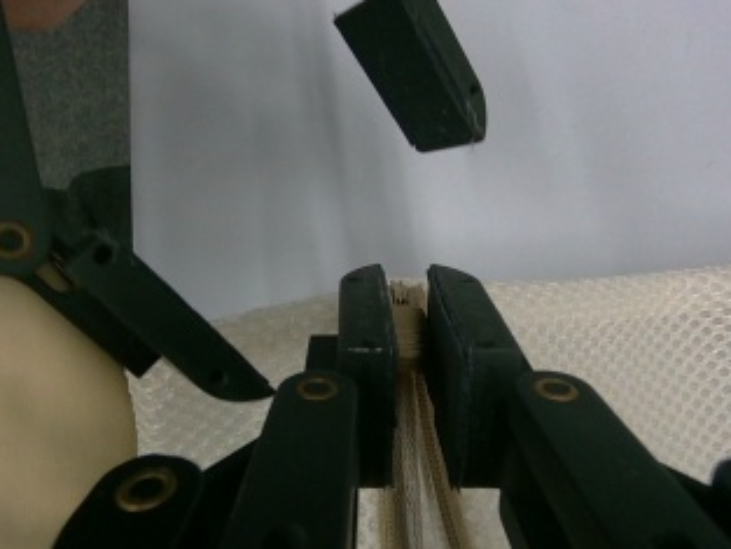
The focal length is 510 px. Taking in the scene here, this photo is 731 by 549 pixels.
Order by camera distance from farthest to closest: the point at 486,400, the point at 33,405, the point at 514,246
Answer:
the point at 33,405
the point at 514,246
the point at 486,400

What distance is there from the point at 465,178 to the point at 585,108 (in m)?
0.052

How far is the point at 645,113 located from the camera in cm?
18.4

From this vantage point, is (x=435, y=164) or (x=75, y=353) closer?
(x=435, y=164)

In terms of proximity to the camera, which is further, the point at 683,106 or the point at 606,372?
the point at 683,106

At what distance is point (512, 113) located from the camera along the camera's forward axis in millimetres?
184

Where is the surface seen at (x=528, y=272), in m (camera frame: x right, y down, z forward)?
(0.055, -0.001, 0.171)

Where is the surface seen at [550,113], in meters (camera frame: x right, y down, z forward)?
(0.067, -0.059, 0.184)

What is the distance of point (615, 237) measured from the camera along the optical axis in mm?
173

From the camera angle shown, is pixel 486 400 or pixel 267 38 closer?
pixel 486 400

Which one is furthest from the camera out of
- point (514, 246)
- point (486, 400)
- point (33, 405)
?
point (33, 405)

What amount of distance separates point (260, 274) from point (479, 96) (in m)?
0.090

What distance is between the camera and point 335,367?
0.074m

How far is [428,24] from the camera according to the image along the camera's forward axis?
113mm

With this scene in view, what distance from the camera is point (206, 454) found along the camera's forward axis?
0.503 ft

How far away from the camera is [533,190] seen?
177mm

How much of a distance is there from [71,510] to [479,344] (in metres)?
0.196

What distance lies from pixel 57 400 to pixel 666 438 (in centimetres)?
22.3

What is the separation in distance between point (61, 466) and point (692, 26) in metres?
0.299

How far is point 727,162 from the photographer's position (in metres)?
0.180

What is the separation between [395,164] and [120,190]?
162mm

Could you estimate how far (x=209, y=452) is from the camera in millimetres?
154

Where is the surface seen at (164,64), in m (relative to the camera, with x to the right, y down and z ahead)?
(-0.076, -0.079, 0.190)
